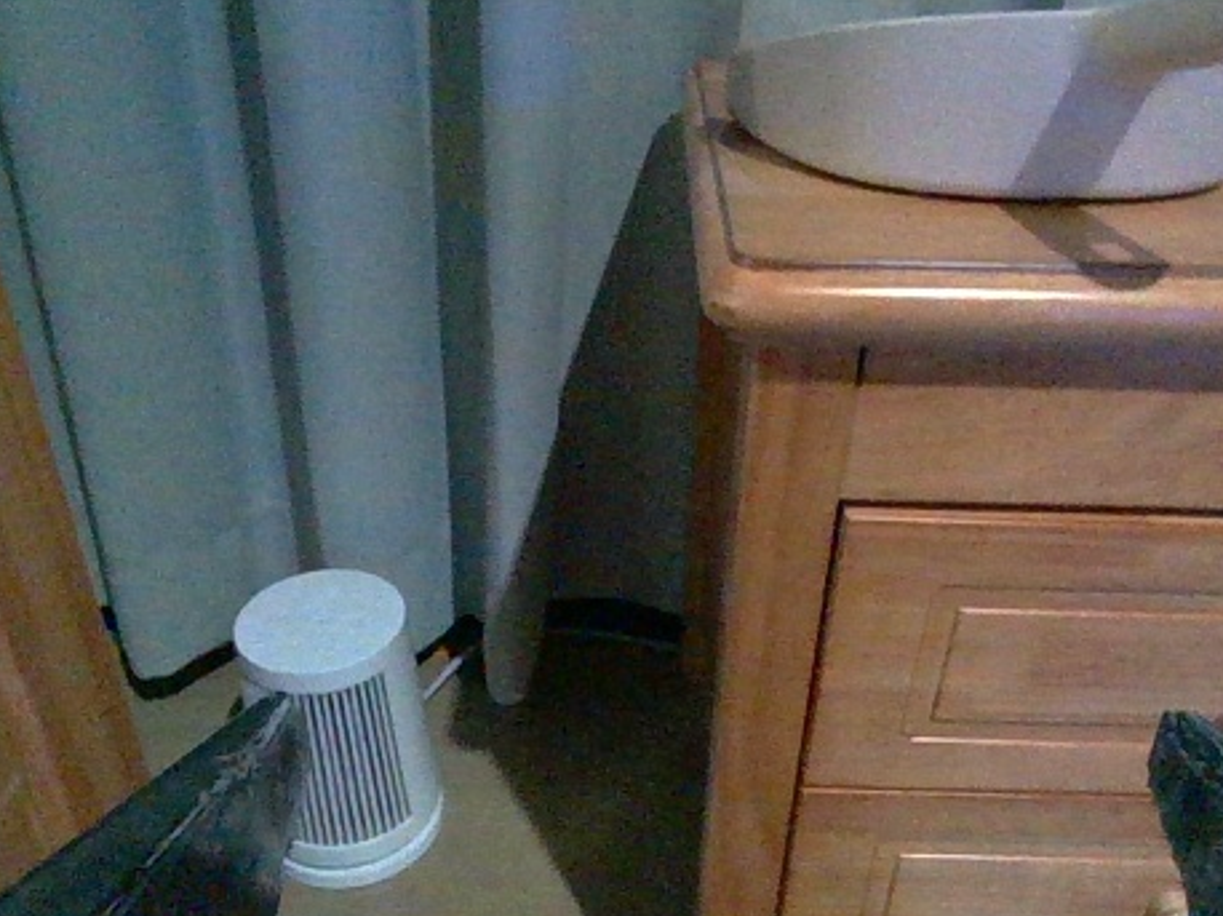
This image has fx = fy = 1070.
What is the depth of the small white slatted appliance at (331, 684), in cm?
76.6
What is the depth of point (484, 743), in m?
0.89
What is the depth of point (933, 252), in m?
0.36
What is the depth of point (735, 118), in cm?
54.1
